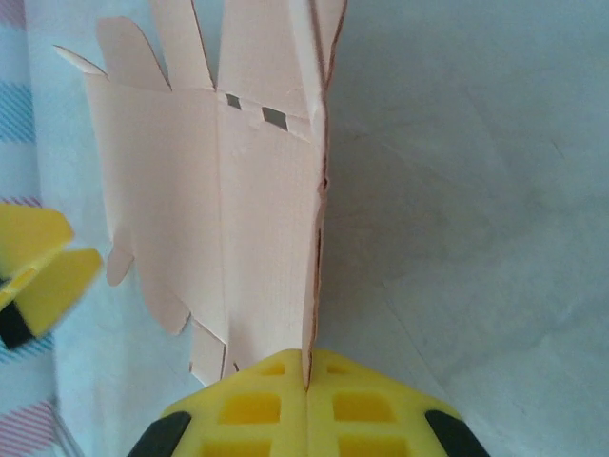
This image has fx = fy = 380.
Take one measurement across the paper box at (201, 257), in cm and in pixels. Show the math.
Actual span: about 21.2 cm
Endpoints: (201, 41), (201, 380)
Apparent span = 380 - 41 = 339 px
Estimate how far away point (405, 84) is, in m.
0.134
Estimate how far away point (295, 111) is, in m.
0.144
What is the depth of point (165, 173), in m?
0.250
